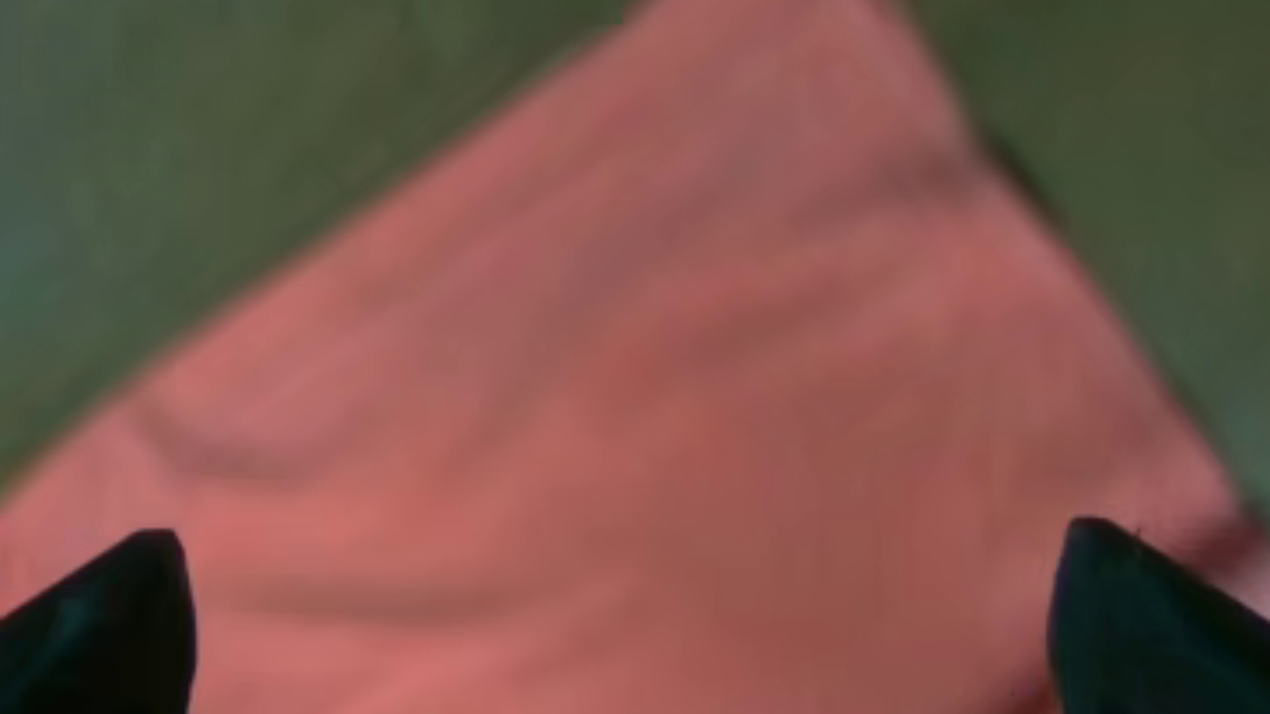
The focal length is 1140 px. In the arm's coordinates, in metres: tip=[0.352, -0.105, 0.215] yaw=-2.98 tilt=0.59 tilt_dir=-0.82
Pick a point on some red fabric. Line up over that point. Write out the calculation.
Red fabric: at (617, 467)
Where the gripper would land: (907, 375)
Error right in the image: about -0.082 m
Error up in the image: about -0.030 m
Image right, in the arm's axes = (cos(yaw), sin(yaw)) = (cos(-2.98), sin(-2.98)) = (-0.987, -0.161)
Image up, in the arm's axes = (-sin(yaw), cos(yaw)) = (0.161, -0.987)
Move = error right * image right + error up * image up = -0.082 * (-0.987, -0.161) + (-0.030) * (0.161, -0.987) = (0.076, 0.043) m
New position = tip + move = (0.352, -0.105) + (0.076, 0.043) = (0.428, -0.062) m
Length of the move = sqrt(0.076^2 + 0.043^2) = 0.087 m
Lined up already (within 0.02 m)? 0.087 >= 0.02, so no
